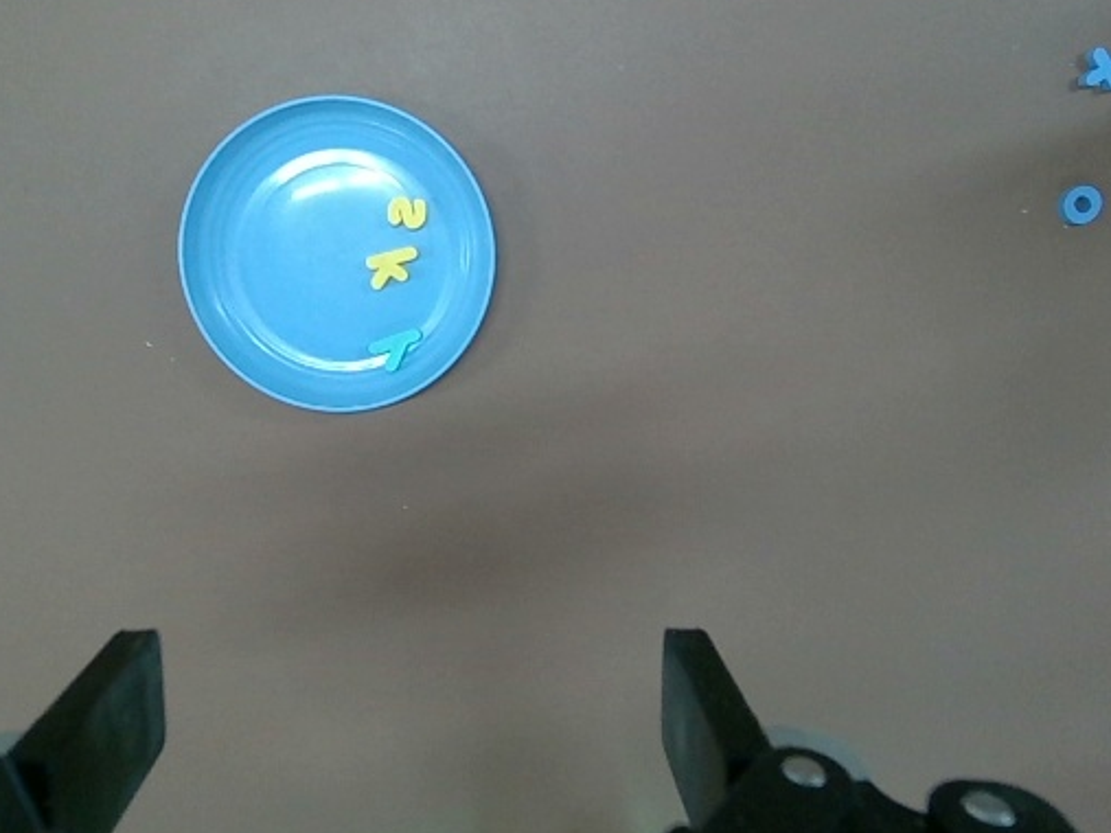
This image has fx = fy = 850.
Operator: Hey, how wide's the blue plate?
(A) 19.7 cm
(B) 11.1 cm
(C) 6.3 cm
Robot: (A)
Operator: What is the depth value of the blue plate?
(A) 54.7 cm
(B) 36.8 cm
Robot: (A)
